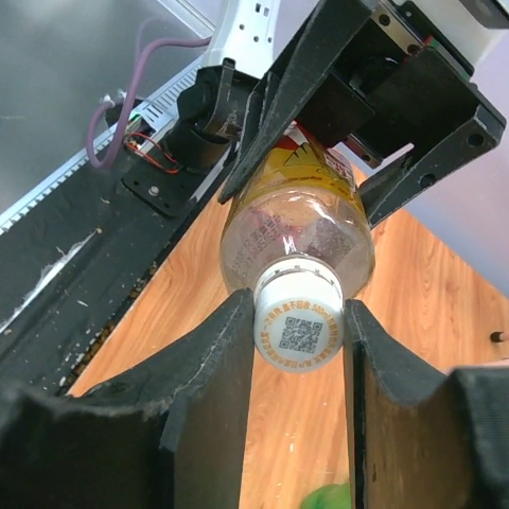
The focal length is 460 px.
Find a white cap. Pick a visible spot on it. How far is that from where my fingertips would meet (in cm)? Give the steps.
Where the fingertips would meet: pixel (299, 307), depth ≈ 14.9 cm
White cap: pixel (298, 299), depth ≈ 13.4 cm
Forward = object depth - fingertip depth = 13.4 - 14.9 = -1.5 cm
Right of the fingertips ≈ 0.0 cm
Down from the fingertips ≈ -0.4 cm
Distance = √(forward² + right² + down²) = √((-1.5)² + 0.0² + (-0.4)²) = 1.6 cm
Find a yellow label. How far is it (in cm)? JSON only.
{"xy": [301, 164], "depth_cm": 20.6}
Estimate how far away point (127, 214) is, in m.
0.478
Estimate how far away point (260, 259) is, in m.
0.170
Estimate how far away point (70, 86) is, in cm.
51.4
